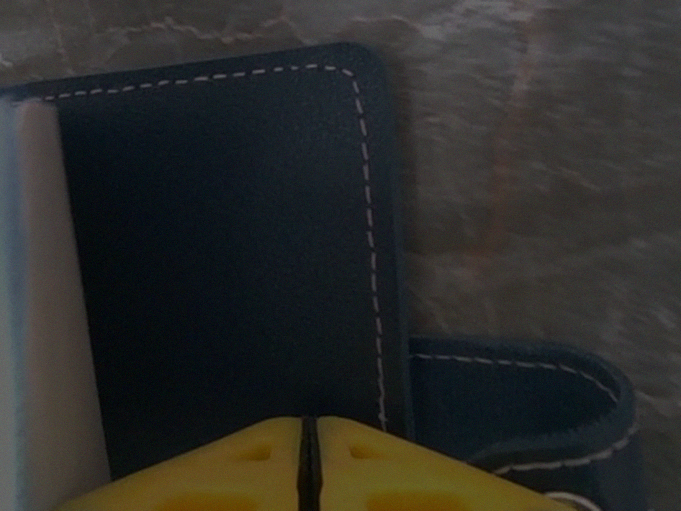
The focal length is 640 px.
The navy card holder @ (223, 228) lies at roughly 0.096 m from the camera.
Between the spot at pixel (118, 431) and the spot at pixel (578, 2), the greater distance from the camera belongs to the spot at pixel (118, 431).
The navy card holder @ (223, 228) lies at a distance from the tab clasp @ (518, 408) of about 0.049 m.
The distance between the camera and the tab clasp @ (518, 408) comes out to 0.089 m.
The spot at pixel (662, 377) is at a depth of 0.085 m.
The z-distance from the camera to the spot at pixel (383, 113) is 0.085 m.
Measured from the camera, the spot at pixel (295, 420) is 0.089 m away.
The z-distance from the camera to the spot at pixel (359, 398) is 0.095 m.
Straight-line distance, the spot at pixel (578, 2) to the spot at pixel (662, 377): 0.048 m.
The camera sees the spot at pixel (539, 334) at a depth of 0.089 m.
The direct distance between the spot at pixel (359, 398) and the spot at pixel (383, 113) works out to 0.041 m.
